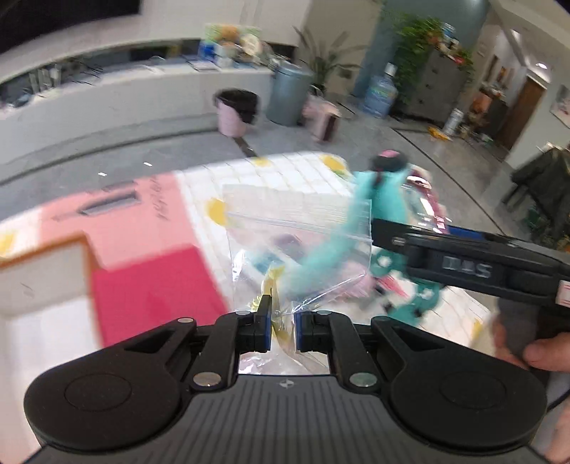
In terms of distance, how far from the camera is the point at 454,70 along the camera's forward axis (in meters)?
2.12

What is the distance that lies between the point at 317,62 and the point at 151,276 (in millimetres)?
1980

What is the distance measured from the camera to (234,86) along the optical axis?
1435 millimetres

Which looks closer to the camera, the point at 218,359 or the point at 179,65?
the point at 218,359

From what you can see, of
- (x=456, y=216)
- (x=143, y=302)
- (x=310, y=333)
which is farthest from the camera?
(x=456, y=216)

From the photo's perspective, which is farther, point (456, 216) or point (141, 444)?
point (456, 216)

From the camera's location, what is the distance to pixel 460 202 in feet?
5.28

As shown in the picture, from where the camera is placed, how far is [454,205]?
155.0cm

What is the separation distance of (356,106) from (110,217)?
251.8 centimetres

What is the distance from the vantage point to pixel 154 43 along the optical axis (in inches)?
47.19

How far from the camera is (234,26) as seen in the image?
128.2 cm

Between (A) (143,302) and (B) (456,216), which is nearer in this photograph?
(A) (143,302)

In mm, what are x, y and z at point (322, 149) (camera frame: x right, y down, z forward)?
(219, -526, 1510)

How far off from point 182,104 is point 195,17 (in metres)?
0.60

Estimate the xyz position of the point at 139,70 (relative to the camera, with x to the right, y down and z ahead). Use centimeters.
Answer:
(-86.7, -99.1, 116.3)

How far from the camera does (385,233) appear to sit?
15.3 centimetres

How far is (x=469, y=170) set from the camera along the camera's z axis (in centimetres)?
218.8

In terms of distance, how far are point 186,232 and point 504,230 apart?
2.26 meters

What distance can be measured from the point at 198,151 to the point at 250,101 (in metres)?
0.38

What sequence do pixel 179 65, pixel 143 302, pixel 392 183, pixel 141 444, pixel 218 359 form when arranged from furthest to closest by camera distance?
pixel 179 65
pixel 143 302
pixel 392 183
pixel 218 359
pixel 141 444

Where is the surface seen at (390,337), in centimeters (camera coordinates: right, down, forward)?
(3.4, 3.2, 7.8)

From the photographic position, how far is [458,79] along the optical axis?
7.440ft

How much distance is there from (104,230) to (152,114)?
4.200 feet
